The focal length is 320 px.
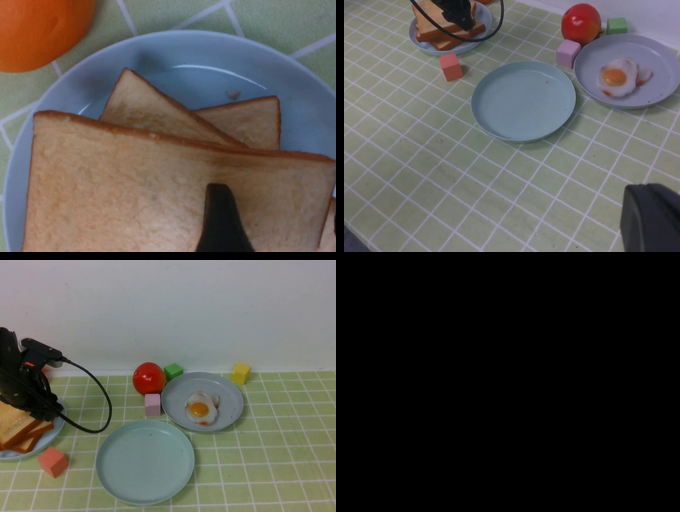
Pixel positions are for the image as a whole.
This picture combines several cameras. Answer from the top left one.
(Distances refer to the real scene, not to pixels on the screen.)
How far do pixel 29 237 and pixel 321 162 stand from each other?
11.7cm

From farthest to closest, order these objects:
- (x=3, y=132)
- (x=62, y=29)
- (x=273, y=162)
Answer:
(x=3, y=132) > (x=62, y=29) > (x=273, y=162)

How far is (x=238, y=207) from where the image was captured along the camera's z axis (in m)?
0.116

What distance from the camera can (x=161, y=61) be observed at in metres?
0.163

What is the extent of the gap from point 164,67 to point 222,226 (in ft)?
0.321

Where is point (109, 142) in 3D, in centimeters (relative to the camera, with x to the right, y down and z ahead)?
(-2.2, 0.6, 11.8)

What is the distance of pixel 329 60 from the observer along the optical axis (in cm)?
16.4

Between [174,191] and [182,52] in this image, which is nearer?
[174,191]

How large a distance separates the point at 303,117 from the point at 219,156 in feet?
0.226

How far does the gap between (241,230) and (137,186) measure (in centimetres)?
4.4

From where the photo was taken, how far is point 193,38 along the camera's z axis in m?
0.149

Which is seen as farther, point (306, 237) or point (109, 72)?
point (109, 72)

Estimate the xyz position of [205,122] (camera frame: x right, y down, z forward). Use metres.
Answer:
(0.015, -0.002, 0.130)

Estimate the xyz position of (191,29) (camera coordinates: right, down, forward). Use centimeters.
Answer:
(1.3, -5.4, 17.6)

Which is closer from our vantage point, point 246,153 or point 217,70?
point 246,153

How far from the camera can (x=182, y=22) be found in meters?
0.176

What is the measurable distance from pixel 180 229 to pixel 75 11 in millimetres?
107

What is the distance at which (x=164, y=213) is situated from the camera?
119 millimetres

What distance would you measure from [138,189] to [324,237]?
0.237ft

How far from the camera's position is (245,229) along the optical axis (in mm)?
116

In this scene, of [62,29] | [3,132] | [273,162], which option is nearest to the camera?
[273,162]

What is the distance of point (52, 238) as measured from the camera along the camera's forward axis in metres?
0.127

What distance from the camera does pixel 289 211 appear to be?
0.378ft
